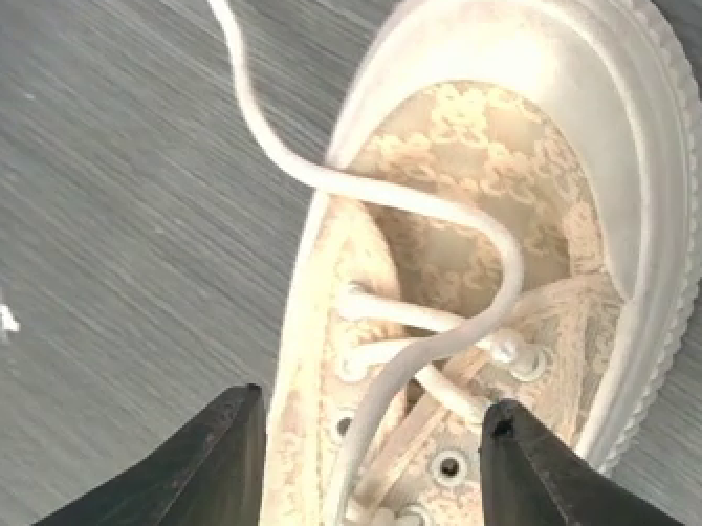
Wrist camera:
Of pixel x=420, y=327 and pixel x=22, y=151, the lower depth value goes to pixel x=420, y=327.
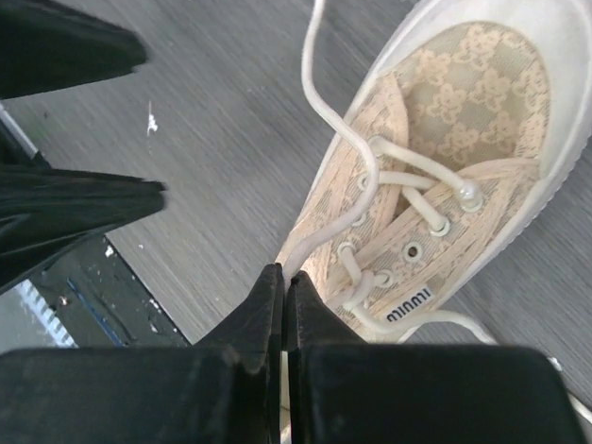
Of pixel x=167, y=309 and pixel x=152, y=44, the lower depth value goes to pixel x=152, y=44.
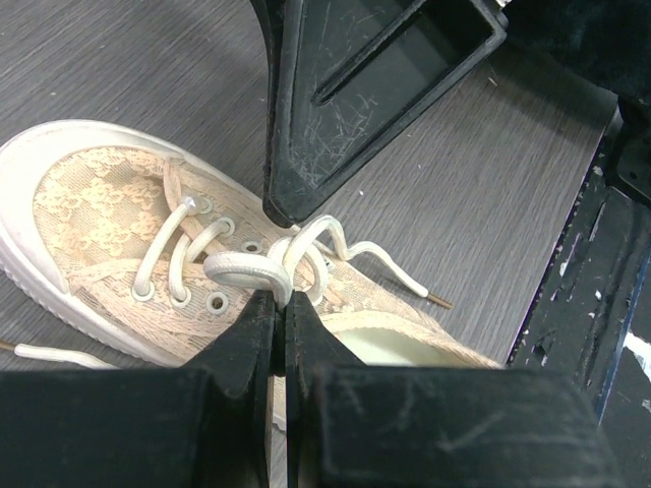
Of pixel x=550, y=179 and pixel x=229, y=373, the lower depth value goes to pixel x=229, y=373.
